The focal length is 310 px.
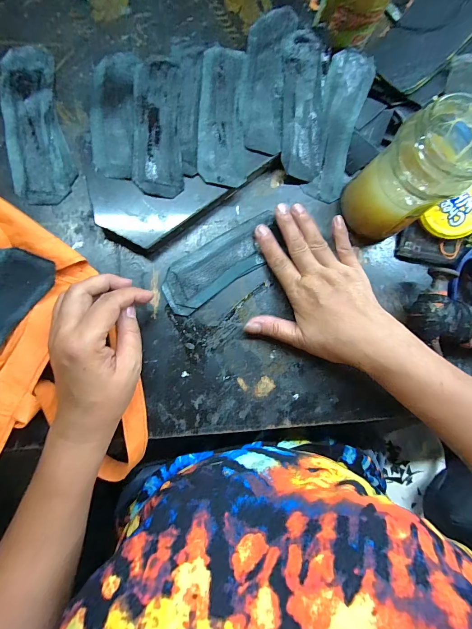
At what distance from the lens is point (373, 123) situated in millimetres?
346

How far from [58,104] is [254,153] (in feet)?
0.690

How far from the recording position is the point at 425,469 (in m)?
0.564

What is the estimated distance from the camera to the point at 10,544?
25.2 cm

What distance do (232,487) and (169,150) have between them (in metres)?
0.319

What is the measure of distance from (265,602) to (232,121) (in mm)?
393

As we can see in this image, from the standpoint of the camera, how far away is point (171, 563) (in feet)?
0.640

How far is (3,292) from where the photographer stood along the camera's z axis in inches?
11.12

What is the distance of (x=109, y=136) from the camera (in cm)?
30.8

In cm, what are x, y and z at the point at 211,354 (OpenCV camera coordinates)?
(-2.5, 4.1, 32.2)

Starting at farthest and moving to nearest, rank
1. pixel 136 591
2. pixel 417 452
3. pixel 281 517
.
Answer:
1. pixel 417 452
2. pixel 281 517
3. pixel 136 591

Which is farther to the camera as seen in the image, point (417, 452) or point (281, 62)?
point (417, 452)

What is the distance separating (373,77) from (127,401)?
0.418 m

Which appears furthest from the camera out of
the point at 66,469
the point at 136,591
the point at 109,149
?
the point at 109,149

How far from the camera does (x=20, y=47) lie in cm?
32.8

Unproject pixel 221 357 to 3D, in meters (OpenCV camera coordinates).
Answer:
(-0.015, 0.044, 0.323)

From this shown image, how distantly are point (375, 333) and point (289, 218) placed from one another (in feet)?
0.471

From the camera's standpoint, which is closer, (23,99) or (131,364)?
(131,364)

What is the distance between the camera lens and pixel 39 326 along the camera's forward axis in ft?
0.953

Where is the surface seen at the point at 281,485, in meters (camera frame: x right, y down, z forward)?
(0.040, 0.149, 0.271)

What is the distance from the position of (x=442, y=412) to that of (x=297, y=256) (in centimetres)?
19.1

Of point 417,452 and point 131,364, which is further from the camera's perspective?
point 417,452

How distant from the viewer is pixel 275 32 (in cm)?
33.6
